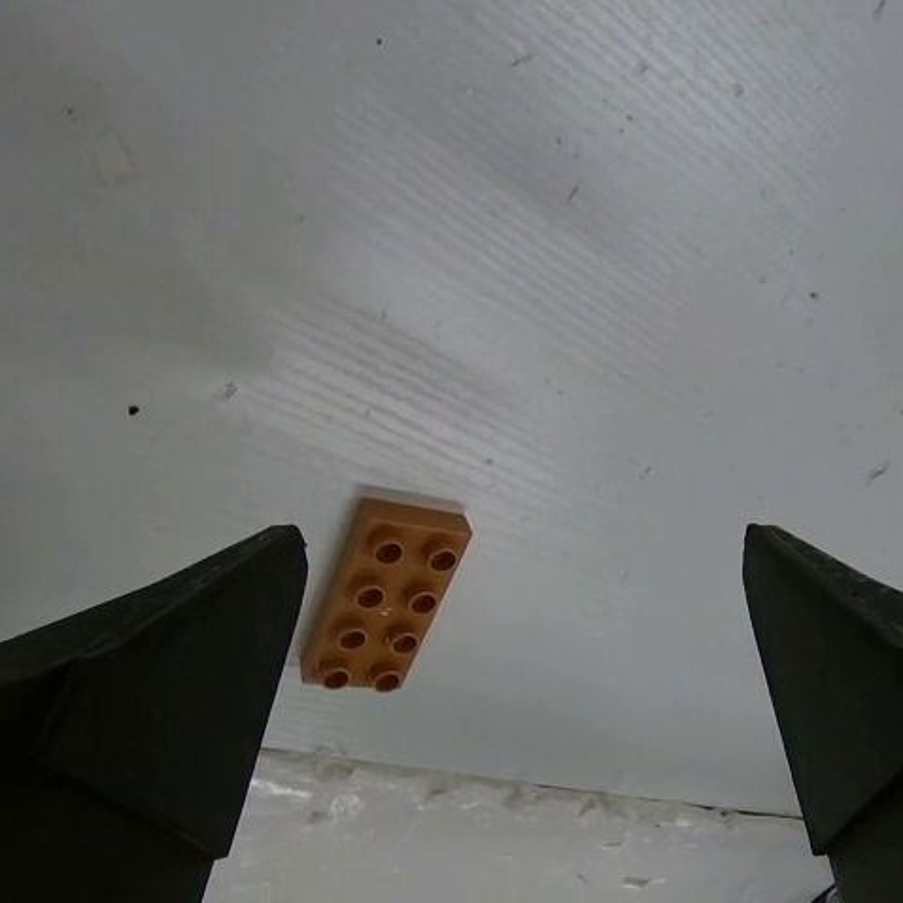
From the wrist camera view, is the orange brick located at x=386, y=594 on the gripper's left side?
Yep
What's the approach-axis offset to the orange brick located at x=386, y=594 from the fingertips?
0.020 meters
